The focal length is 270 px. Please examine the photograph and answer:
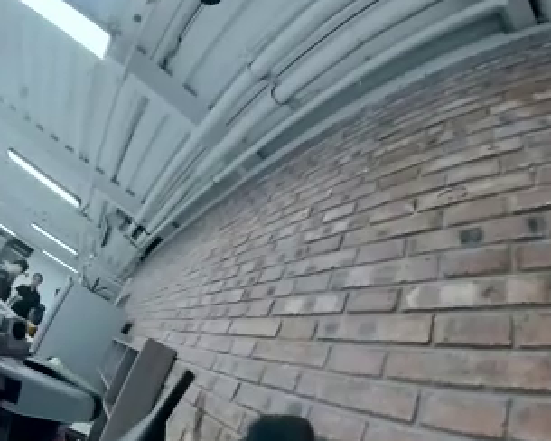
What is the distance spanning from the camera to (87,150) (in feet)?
10.30

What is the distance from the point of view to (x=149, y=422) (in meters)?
0.48

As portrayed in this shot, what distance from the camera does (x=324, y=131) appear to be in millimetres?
1446

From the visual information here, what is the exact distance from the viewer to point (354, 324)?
46.7 centimetres

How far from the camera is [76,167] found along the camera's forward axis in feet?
10.68

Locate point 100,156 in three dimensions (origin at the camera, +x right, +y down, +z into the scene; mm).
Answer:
(-2088, -878, 3127)

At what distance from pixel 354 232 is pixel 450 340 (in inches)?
14.77

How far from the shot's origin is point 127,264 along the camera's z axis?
171.84 inches

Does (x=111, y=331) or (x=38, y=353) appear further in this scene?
(x=111, y=331)

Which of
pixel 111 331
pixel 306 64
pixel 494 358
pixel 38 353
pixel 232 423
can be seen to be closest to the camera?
pixel 494 358

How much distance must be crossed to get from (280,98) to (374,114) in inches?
18.61

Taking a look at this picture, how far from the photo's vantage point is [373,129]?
1.02 metres

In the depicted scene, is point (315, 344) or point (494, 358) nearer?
point (494, 358)

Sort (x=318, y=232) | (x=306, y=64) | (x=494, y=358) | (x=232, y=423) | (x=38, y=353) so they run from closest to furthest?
(x=494, y=358)
(x=232, y=423)
(x=318, y=232)
(x=306, y=64)
(x=38, y=353)

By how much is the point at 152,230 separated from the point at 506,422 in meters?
3.33

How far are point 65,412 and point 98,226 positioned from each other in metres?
5.16

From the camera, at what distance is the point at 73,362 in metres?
1.57

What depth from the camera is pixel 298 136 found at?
1.56 m

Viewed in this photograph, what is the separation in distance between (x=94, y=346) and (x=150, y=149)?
1916 mm

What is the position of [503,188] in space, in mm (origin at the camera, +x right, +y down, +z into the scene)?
(415, -85, 436)

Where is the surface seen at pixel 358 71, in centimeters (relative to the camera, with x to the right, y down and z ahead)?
(34.1, -65.0, 115.2)

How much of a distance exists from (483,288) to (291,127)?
52.49 inches

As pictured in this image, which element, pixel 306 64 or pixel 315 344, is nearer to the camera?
pixel 315 344
